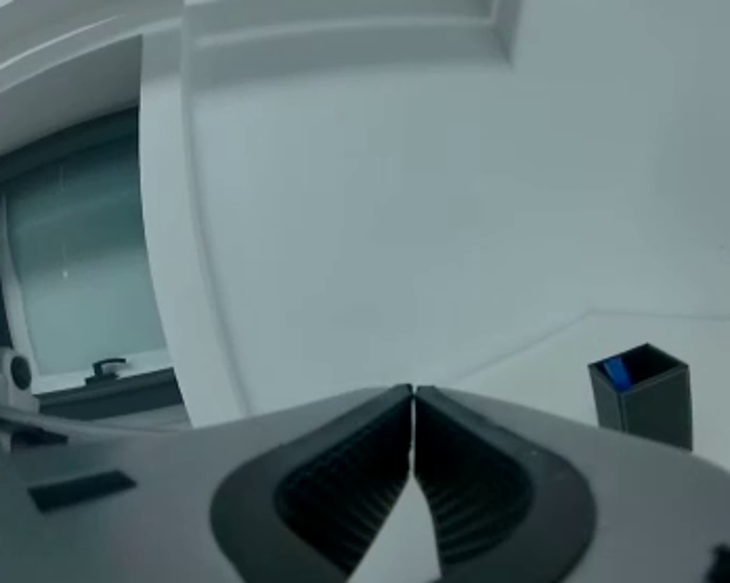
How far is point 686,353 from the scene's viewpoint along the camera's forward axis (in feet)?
1.345

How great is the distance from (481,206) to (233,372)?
0.691 metres

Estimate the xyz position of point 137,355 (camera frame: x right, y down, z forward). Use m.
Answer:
(-0.716, 0.223, 0.930)

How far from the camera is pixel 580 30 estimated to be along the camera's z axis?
480 millimetres

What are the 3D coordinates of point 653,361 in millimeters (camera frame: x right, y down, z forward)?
(350, 106, 303)

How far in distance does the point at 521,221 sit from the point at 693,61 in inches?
21.54

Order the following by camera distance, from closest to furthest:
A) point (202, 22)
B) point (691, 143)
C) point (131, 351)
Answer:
1. point (691, 143)
2. point (202, 22)
3. point (131, 351)

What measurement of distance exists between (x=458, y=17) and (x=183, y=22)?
81.3cm

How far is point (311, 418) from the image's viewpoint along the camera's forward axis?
8.9cm

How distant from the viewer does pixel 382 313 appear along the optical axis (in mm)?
715

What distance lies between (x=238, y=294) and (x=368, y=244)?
0.302 metres

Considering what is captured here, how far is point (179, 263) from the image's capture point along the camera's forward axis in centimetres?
61.6

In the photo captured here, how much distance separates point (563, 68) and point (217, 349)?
105.3 centimetres

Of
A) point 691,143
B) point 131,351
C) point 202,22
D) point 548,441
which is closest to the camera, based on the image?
point 548,441

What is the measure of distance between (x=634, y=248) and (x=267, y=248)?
0.858 metres

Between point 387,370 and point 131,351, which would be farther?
point 131,351

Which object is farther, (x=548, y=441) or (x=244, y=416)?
(x=244, y=416)

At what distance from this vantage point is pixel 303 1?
2.190 feet

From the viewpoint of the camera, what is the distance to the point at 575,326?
29.31 inches

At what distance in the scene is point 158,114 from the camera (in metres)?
0.596

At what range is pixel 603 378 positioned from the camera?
318 millimetres

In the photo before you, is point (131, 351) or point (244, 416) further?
point (131, 351)

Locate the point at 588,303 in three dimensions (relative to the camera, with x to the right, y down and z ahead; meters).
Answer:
(0.641, 0.057, 0.791)
